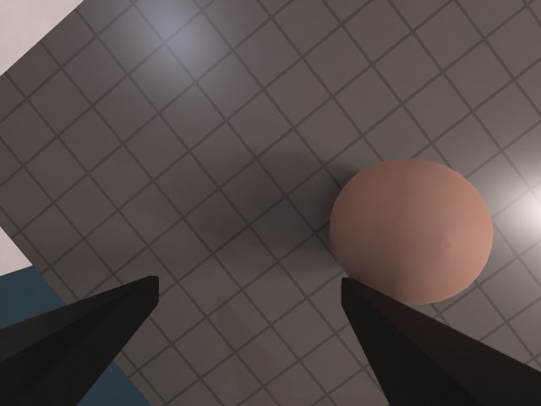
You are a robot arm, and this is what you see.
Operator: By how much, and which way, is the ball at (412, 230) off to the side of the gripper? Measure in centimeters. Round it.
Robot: 6 cm to the right.
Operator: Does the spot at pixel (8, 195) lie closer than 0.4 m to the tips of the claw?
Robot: Yes.
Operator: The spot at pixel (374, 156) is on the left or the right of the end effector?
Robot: Right.
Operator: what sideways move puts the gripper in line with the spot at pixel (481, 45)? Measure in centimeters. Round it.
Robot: 14 cm to the right.
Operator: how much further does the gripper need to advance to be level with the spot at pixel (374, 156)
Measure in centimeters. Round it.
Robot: About 5 cm.
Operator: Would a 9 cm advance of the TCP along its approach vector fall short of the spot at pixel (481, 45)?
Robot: No.
